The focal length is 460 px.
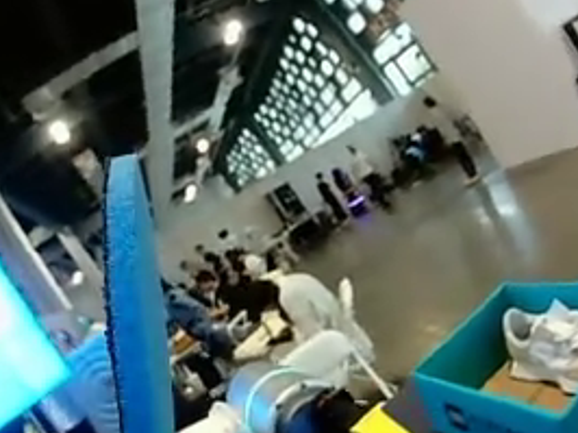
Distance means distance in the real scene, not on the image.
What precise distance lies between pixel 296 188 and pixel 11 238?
15.126ft

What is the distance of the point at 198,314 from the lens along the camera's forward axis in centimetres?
357.7

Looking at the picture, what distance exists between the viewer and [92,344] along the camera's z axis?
294.1 centimetres

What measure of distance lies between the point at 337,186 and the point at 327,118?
4.159 ft

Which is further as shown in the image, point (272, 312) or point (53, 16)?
point (53, 16)

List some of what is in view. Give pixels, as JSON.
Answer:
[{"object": "insole", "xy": [142, 410]}]

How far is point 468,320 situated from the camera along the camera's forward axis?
32.74 inches

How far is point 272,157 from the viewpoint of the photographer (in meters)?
8.143

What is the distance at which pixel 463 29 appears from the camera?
518.0cm

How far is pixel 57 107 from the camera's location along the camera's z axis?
6.069 metres

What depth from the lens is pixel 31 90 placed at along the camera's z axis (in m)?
5.527

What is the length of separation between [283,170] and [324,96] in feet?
5.273

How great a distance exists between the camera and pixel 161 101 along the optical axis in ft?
23.711

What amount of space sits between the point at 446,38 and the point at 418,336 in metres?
4.189

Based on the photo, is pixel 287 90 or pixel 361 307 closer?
pixel 361 307

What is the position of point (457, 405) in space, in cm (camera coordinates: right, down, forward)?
(28.7, 27.9, 66.3)

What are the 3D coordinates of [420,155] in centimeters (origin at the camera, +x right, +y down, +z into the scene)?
(225.7, -110.7, 759.8)

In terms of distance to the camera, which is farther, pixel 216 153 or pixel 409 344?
pixel 216 153
